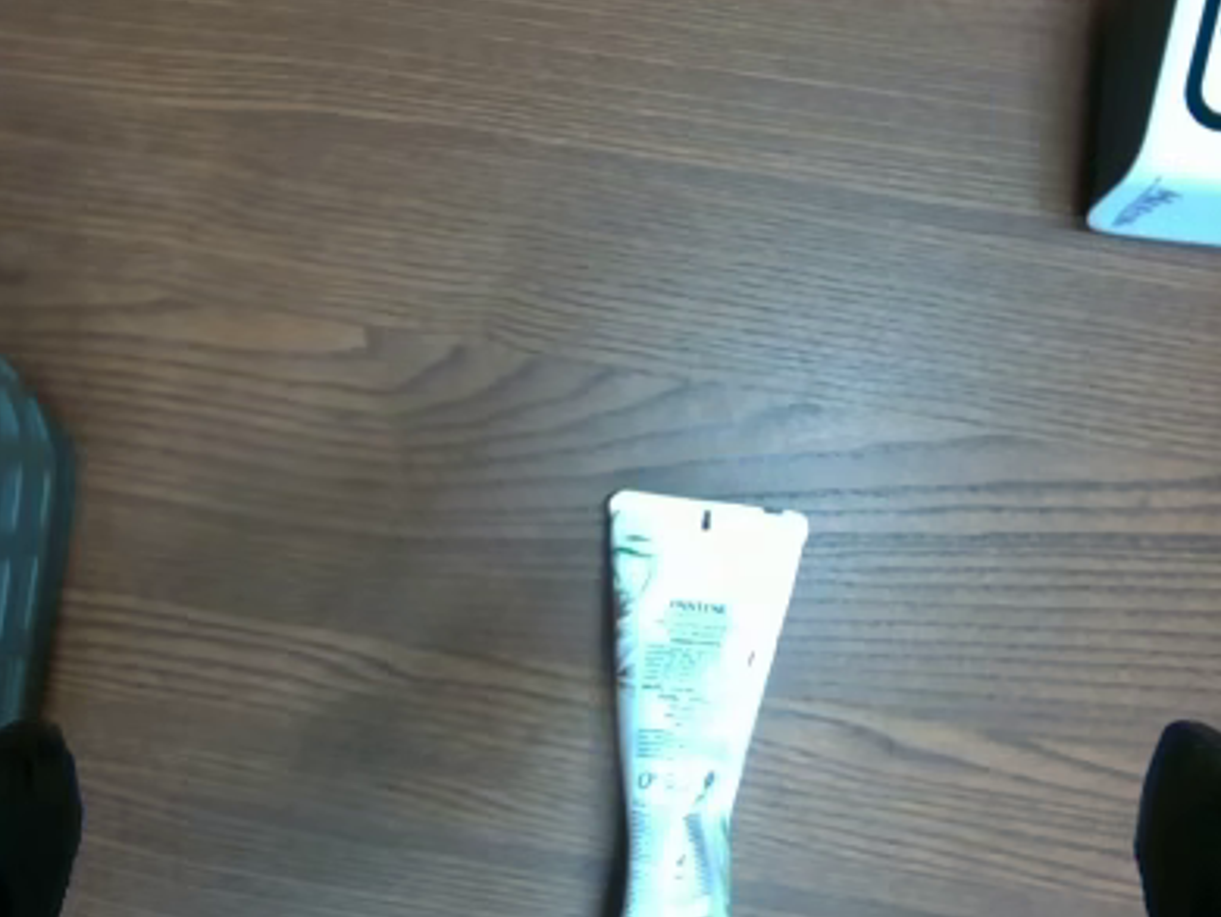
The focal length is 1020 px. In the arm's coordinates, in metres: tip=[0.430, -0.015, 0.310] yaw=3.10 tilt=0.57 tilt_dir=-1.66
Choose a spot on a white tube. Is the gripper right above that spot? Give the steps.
White tube: at (702, 555)
Where the gripper would land: (562, 590)
Offset right in the image: about 0.053 m
Offset up in the image: about 0.015 m
Image right, in the arm's axes = (cos(yaw), sin(yaw)) = (cos(3.10), sin(3.10)) = (-0.999, 0.042)
Image up, in the arm's axes = (-sin(yaw), cos(yaw)) = (-0.042, -0.999)
Move = offset right * image right + offset up * image up = 0.053 * (-0.999, 0.042) + 0.015 * (-0.042, -0.999) = (-0.054, -0.013) m
New position = tip + move = (0.430, -0.015) + (-0.054, -0.013) = (0.376, -0.028) m
Distance to move = sqrt((-0.054)^2 + (-0.013)^2) = 0.056 m
Lined up (within 0.02 m)? 0.056 >= 0.02, so no
